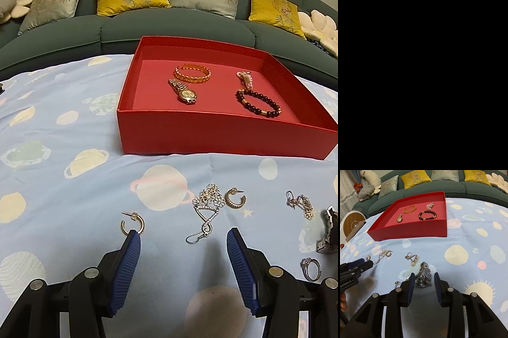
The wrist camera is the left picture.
Camera-to-gold watch seen at (185, 92) range? Give it in mm. Reply in plain English.
Depth: 236 millimeters.
Compared with the point at (67, 249), is the red tray seen at (215, 137) farther from the camera? Reply YES or NO.
YES
how far away is the green sofa seen at (120, 31) from the camera in this shot
Give it in mm. Reply in plain English.
Somewhere near 673 millimeters.
Tell me the distance from the viewpoint to the point at (311, 170). Give it in mm. Reply in plain English.
Roughly 181 millimeters.
Less than 220 millimeters between the lens and the point at (46, 189)? Reply YES or NO.
YES
From the green sofa seen at (120, 31), how far is the gold watch seen at (185, 92)? Give it in mm. Reply in plain English.
Roughly 695 millimeters in a straight line.
What's farther from the viewpoint: the point at (315, 287) or the point at (78, 183)? Reply in plain English.
The point at (78, 183) is the farther one.
